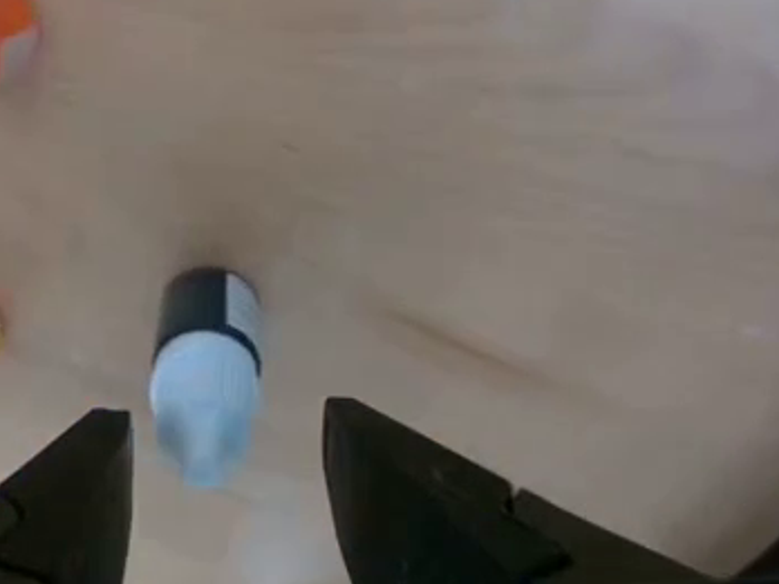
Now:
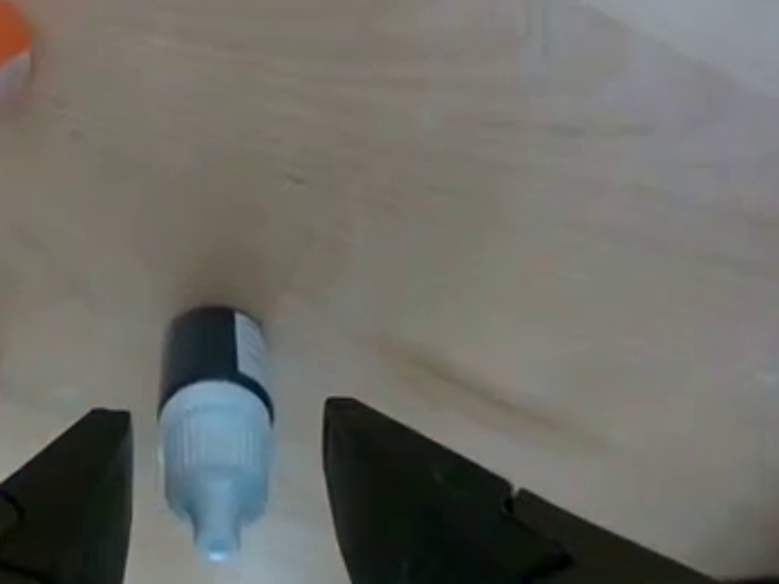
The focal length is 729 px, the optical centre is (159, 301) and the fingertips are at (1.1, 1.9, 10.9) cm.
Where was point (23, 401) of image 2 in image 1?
[34, 363]
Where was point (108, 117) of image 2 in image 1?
[108, 90]
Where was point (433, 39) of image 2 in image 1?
[414, 10]
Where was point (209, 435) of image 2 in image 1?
[196, 377]
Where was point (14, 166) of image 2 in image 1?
[21, 138]
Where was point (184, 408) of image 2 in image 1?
[174, 355]
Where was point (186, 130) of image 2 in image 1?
[181, 102]
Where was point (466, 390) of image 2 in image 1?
[453, 345]
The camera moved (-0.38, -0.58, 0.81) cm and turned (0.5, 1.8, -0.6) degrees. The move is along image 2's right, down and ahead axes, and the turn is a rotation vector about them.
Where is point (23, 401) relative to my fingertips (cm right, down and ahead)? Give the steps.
In image 1: (34, 363)
Lens distortion: small
Without the rotation = (34, 363) rotated by (-0.5, -1.8, 0.6) degrees = (10, 368)
Disparity in y = 368 - 401 = -33 px
Pixels from centre = 368 - 301 = 67 px
Depth = (focal length * move down - pixels from centre * move ahead) / disparity = (729 * (-0.58) - 67 * 0.81) / (-33) = (-422.82 - 54.27) / (-33) = -477.09 / (-33) = 14.5 cm
Right of the camera = (x - centre x) * depth / focal length = (23 - 159) * 14.5 / 729 = -2.7 cm
Down from the camera = (y - centre y) * depth / focal length = (401 - 301) * 14.5 / 729 = 2.0 cm
From the fingertips = (right, down, depth) - fingertips = (-2.7, 2.0, 14.5) - (1.1, 1.9, 10.9) = (-3.8, 0.1, 3.6) cm
Would closing now pinch that exact spot? no
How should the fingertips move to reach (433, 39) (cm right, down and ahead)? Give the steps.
In image 1: (414, 10)
Lens distortion: small
Without the rotation = (414, 10) rotated by (-0.5, -1.8, 0.6) degrees = (391, 23)
Disparity in x = 391 - 433 = -42 px
Pixels from centre = 391 - 159 = 232 px
Depth = (focal length * move right - pixels from centre * move ahead) / disparity = (729 * (-0.38) - 232 * 0.81) / (-42) = (-277.02 - 187.92) / (-42) = -464.94 / (-42) = 11.1 cm
Right of the camera = (x - centre x) * depth / focal length = (433 - 159) * 11.1 / 729 = 4.2 cm
Down from the camera = (y - centre y) * depth / focal length = (39 - 301) * 11.1 / 729 = -4.0 cm
From the fingertips = (right, down, depth) - fingertips = (4.2, -4.0, 11.1) - (1.1, 1.9, 10.9) = (3.1, -5.9, 0.2) cm
Would closing now pinch that exact spot? no
